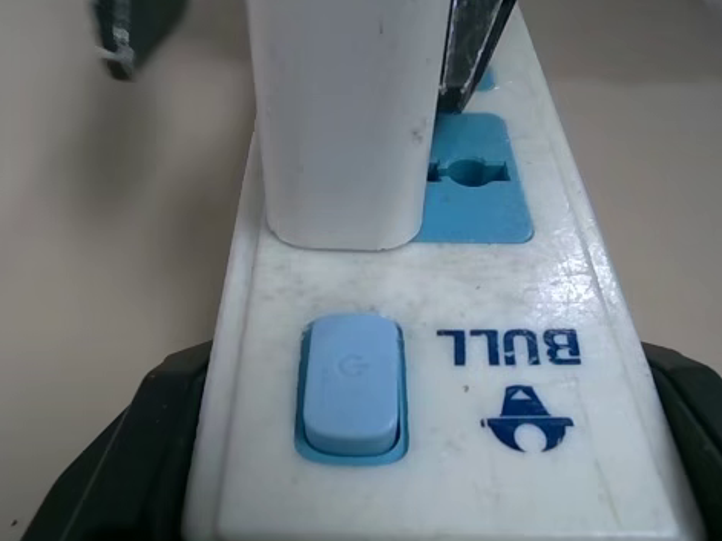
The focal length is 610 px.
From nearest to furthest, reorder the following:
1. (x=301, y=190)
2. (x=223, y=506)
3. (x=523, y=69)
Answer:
(x=223, y=506) → (x=301, y=190) → (x=523, y=69)

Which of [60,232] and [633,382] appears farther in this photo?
[60,232]

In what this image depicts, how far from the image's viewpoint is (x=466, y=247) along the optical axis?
0.301 feet

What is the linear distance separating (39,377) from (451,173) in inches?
3.23

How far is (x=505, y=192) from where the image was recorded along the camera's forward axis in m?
0.10

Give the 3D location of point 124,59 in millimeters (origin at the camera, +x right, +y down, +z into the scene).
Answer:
(-32, -28, 82)

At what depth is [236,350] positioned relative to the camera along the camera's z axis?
0.08 m

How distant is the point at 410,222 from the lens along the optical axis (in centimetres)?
8.9

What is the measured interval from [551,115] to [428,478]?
7.8cm

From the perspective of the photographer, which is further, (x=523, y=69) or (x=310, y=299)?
(x=523, y=69)

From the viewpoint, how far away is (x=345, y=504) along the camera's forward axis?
2.53 inches

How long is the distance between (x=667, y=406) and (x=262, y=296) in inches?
2.14

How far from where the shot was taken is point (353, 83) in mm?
72

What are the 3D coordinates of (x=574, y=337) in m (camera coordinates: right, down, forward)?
(0.029, 0.009, 0.081)

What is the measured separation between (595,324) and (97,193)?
0.11m

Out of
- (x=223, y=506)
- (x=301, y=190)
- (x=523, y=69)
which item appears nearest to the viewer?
(x=223, y=506)

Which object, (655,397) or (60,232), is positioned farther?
(60,232)

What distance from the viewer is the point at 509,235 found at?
0.09 m

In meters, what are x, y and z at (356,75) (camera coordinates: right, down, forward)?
(-0.001, -0.023, 0.072)

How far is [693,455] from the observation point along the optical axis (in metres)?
0.07

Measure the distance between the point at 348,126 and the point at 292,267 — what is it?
0.02m

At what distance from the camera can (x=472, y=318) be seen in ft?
0.27
